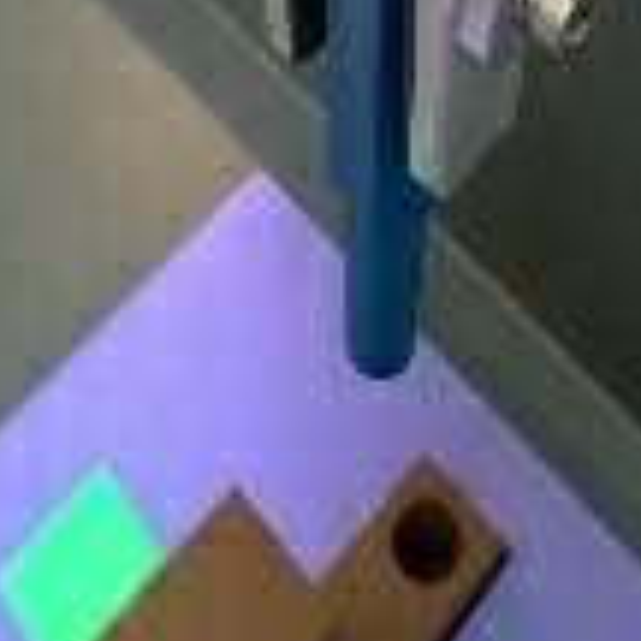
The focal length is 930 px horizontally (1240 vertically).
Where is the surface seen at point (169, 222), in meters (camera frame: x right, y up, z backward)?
(-0.063, 0.031, -0.387)

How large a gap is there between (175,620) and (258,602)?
0.016m

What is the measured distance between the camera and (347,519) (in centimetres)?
26.8

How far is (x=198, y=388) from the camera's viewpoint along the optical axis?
11.38 inches

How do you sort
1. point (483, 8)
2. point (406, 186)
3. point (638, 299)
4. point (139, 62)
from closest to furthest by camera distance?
point (483, 8) → point (406, 186) → point (638, 299) → point (139, 62)

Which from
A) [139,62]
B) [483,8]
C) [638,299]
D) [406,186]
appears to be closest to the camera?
[483,8]

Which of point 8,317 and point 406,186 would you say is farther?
point 8,317

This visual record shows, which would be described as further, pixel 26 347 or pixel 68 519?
pixel 26 347

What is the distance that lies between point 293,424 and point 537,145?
0.121 m

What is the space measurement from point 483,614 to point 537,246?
4.98 inches

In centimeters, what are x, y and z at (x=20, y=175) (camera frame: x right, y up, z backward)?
(-13.0, 4.8, -40.2)

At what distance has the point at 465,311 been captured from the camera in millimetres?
361

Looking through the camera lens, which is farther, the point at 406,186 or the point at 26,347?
the point at 26,347

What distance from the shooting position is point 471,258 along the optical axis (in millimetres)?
371

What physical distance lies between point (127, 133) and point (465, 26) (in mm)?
310

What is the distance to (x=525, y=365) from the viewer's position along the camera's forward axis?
1.143 ft

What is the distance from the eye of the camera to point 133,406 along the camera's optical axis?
0.287 m

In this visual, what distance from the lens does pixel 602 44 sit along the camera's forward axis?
0.969 ft

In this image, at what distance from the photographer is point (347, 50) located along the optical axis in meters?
0.146

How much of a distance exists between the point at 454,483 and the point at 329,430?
0.039 m

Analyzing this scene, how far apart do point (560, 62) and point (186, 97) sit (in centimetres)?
17.7

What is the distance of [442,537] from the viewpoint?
0.264m

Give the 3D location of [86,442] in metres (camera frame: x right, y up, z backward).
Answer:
(-0.071, -0.027, -0.283)
